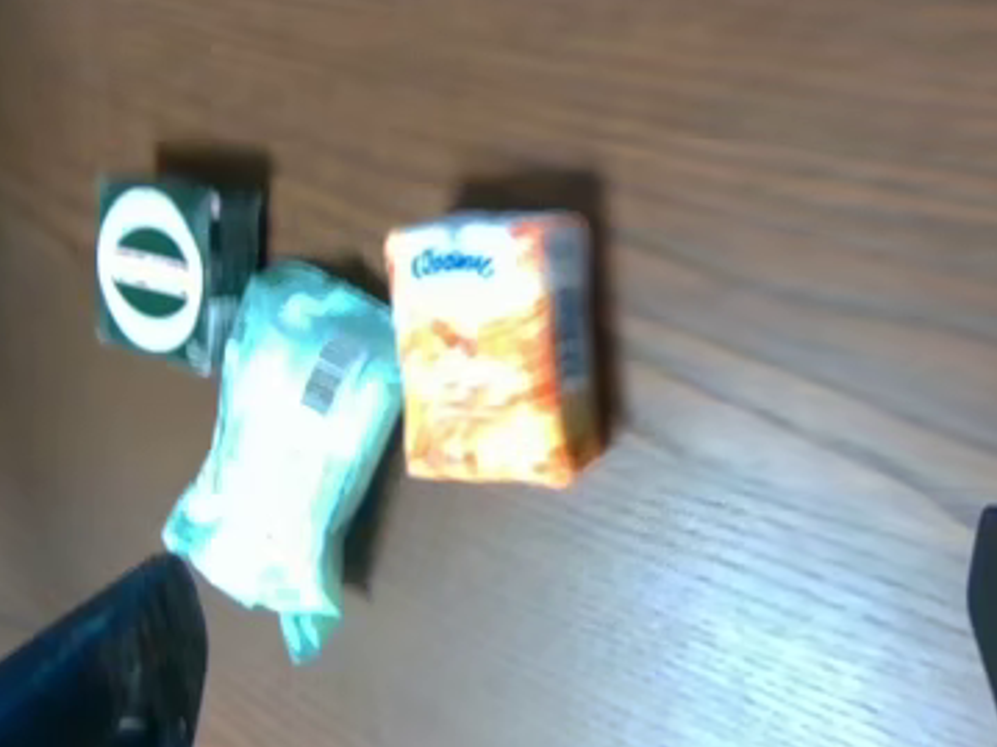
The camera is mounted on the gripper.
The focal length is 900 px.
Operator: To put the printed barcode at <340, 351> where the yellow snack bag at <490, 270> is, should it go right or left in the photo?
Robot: Right
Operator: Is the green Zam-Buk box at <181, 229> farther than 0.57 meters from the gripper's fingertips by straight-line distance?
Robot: No
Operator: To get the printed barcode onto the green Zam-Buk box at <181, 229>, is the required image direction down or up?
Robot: Up
